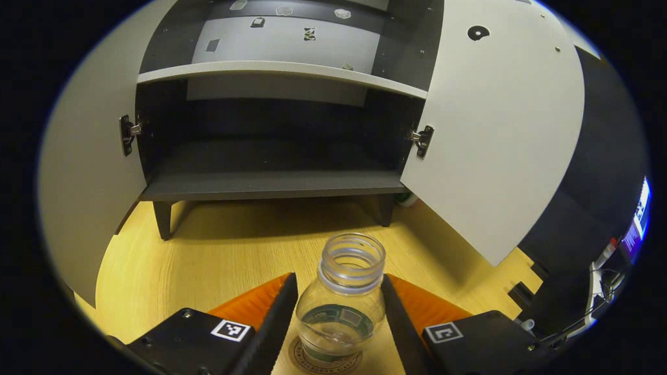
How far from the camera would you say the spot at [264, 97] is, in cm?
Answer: The z-distance from the camera to the spot at [264, 97] is 41.9 centimeters.
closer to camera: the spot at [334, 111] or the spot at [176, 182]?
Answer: The nearer to the camera, of the spot at [334, 111] and the spot at [176, 182], is the spot at [176, 182].
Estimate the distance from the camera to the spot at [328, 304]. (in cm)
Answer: In camera coordinates, the spot at [328, 304] has a depth of 10.6 centimeters.
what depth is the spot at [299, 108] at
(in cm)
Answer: The spot at [299, 108] has a depth from the camera of 45.9 centimeters.
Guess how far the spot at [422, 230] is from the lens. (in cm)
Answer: From the lens, the spot at [422, 230] is about 41.3 centimeters away.
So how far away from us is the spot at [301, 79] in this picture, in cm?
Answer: The camera depth at the spot at [301, 79] is 42.0 centimeters.
